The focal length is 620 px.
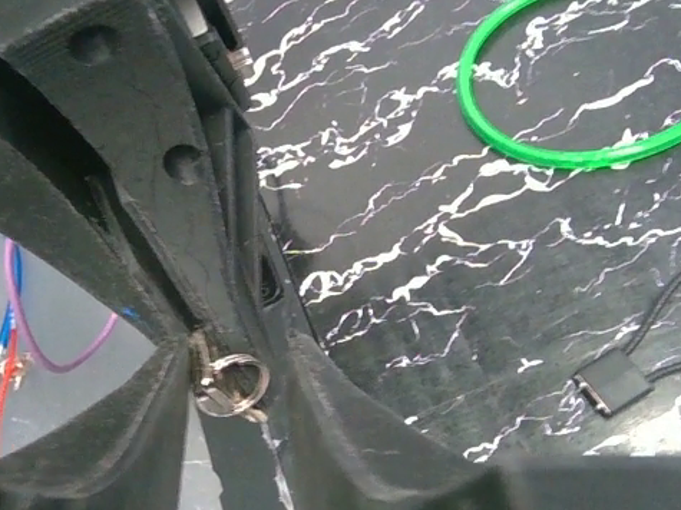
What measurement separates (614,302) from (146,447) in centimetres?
42.9

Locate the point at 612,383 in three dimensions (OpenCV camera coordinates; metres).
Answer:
(0.168, 0.081, 0.418)

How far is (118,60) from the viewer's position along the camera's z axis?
0.093 metres

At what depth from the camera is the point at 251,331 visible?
153mm

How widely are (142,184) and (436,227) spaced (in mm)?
416

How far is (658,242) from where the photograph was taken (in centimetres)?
46.2

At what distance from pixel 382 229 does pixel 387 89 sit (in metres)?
0.142

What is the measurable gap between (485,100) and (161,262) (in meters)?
0.466

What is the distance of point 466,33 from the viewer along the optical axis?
0.581 metres

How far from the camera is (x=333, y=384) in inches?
4.31

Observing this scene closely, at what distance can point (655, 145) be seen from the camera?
481 mm

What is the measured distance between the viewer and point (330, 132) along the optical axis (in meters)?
0.586

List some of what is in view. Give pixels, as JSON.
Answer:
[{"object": "small black cable lock", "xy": [617, 381]}]

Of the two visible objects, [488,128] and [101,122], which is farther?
[488,128]

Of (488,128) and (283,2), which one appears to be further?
(283,2)

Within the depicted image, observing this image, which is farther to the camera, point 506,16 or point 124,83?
point 506,16

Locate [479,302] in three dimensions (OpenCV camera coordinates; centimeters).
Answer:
(10.0, 3.6, 48.2)

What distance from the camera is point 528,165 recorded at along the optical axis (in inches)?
20.23
